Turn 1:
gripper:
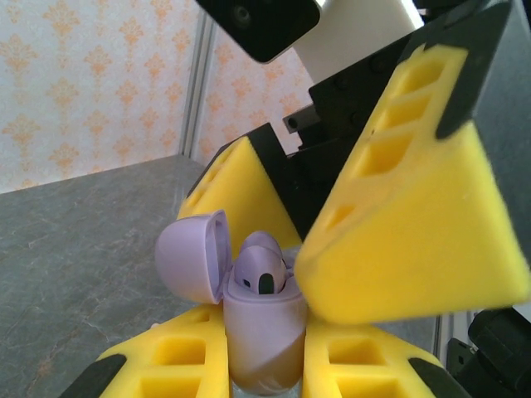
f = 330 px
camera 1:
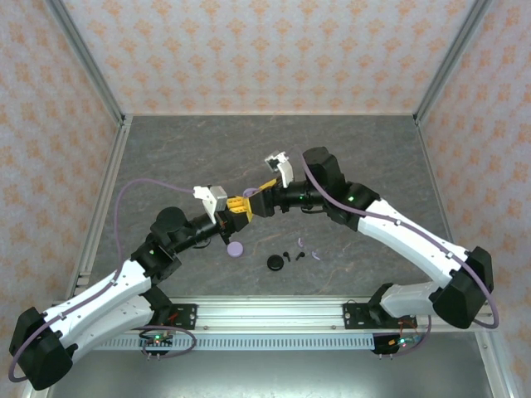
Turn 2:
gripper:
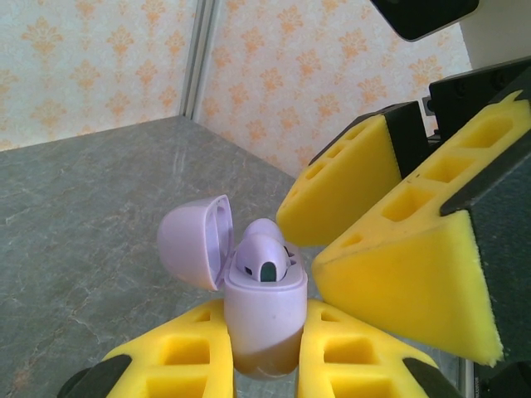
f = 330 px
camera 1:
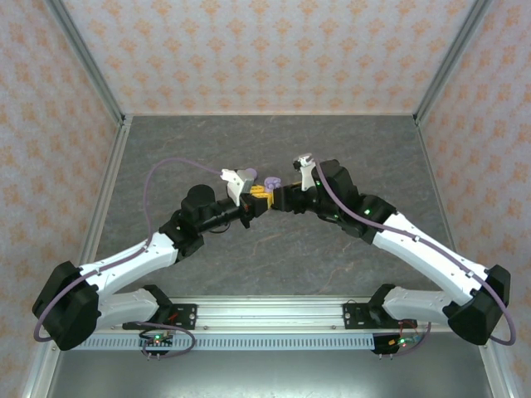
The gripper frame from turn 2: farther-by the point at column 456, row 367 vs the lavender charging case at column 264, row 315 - 34.8 cm.
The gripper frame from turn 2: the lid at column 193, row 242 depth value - 7.2 cm.
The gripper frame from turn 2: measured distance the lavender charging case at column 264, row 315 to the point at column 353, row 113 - 64.9 cm.
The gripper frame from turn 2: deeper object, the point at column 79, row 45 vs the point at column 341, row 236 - The point at column 79, row 45.
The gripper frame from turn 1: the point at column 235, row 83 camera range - 82.3 cm.
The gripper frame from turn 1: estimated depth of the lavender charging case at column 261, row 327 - 6.9 cm.
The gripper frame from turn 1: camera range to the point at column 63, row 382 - 31.6 cm.
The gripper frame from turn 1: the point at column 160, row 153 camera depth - 87.8 cm.
